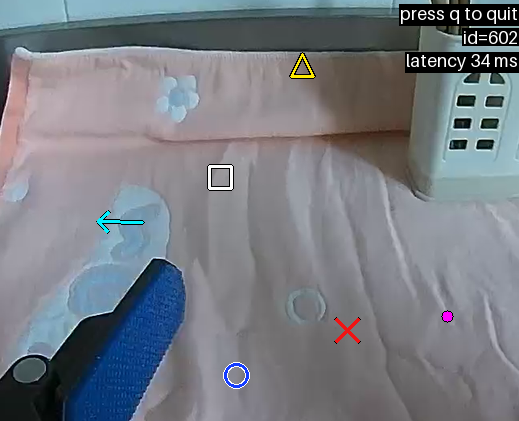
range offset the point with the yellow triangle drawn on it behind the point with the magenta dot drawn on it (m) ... 0.139
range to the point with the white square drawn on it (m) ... 0.426
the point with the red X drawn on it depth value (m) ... 0.295
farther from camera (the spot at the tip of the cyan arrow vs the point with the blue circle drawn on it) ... spot at the tip of the cyan arrow
